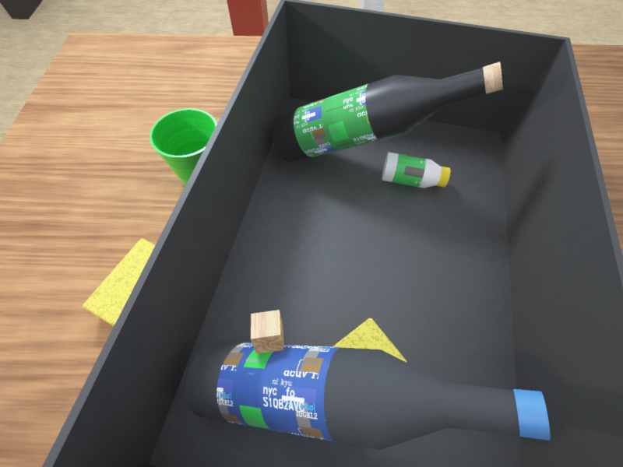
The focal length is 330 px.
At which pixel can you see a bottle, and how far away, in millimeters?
(374,112), 422 millimeters

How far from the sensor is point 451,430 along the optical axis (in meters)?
0.370

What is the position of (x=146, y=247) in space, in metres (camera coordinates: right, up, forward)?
(-0.215, -0.018, 0.432)

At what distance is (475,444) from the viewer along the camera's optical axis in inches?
14.33

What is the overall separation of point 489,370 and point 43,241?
0.625 meters

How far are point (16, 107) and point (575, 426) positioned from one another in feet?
7.240

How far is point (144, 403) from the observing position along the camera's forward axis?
0.316m

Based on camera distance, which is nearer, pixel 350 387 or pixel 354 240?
pixel 350 387

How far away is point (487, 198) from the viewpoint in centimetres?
52.1

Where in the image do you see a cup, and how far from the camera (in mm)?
(182, 139), 505 mm

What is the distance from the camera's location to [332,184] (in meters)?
0.531

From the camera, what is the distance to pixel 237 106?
390 mm

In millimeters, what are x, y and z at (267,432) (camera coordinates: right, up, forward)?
(-49, -220, 367)

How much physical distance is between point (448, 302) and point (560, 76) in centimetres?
33.2

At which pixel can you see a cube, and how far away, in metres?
(267,331), 0.299 metres

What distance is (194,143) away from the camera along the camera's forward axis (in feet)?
1.702

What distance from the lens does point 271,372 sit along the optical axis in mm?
294

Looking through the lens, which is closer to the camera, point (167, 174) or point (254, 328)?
point (254, 328)

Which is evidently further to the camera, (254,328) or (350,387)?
(254,328)

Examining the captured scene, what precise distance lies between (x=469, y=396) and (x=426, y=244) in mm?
266
